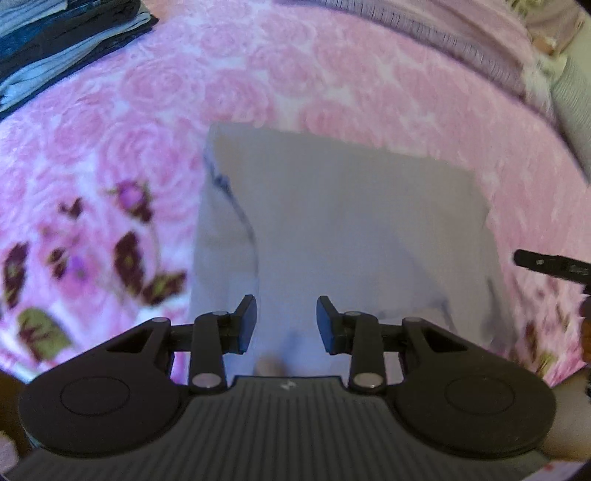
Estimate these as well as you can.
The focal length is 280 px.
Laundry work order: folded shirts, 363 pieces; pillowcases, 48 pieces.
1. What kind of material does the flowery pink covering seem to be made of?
Fabric
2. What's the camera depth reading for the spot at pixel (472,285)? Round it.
Roughly 0.27 m.
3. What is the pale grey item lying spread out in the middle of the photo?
It looks like a piece of clothing laid out flat.
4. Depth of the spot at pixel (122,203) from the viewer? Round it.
Roughly 0.21 m.
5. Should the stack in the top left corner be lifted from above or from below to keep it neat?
Below
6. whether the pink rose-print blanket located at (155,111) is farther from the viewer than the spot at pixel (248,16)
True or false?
False.
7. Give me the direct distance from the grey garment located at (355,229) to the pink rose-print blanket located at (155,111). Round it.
Roughly 0.26 m.
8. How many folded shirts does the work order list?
363 pieces
